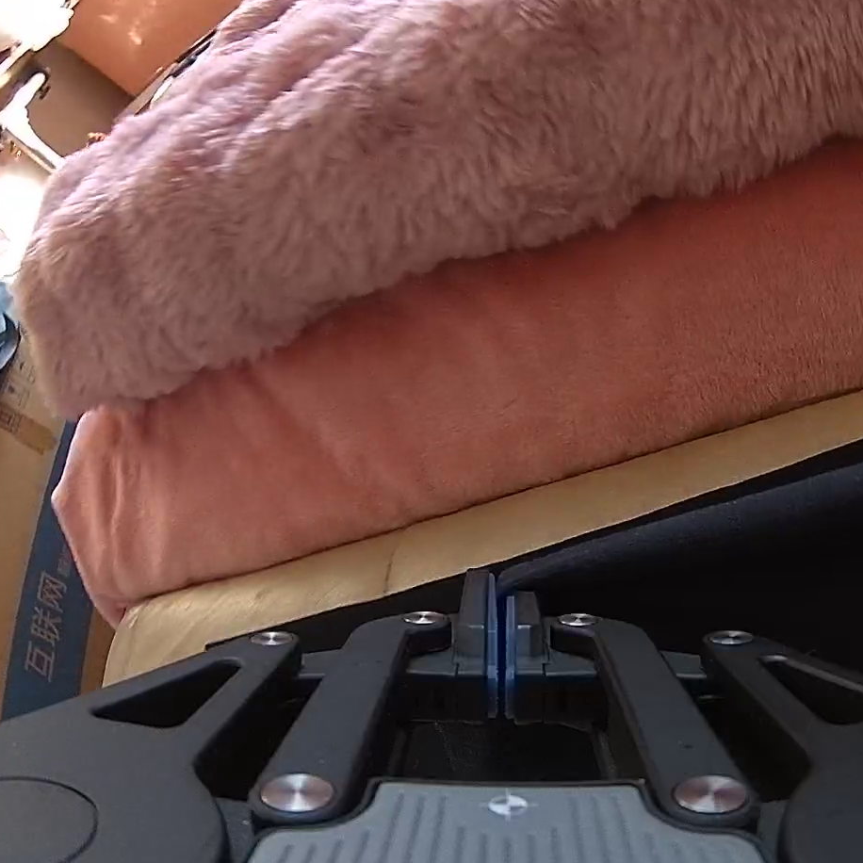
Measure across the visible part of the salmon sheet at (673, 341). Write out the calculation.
Actual size ≈ 8.0 cm
Endpoints: (634, 216), (702, 434)
Size in the image = sqrt((702 - 634)^2 + (434 - 216)^2) = 228 px
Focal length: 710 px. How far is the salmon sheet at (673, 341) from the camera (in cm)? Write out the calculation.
Depth = focal length * actual size / size in the image = 710 * 8.0 / 228 = 24.9 cm
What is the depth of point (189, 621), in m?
0.321
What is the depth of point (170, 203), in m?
0.251
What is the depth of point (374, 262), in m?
0.249
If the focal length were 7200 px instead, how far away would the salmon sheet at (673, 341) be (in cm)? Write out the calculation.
Depth = focal length * actual size / size in the image = 7200 * 8.0 / 228 = 252.6 cm
